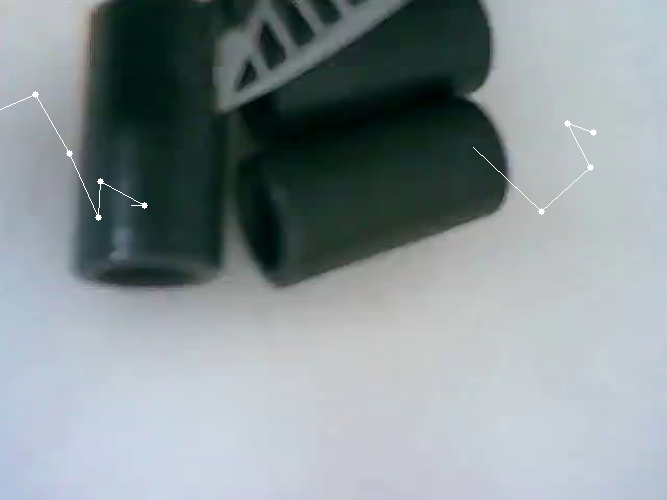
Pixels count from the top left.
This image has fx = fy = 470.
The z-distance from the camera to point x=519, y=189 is 147 mm.
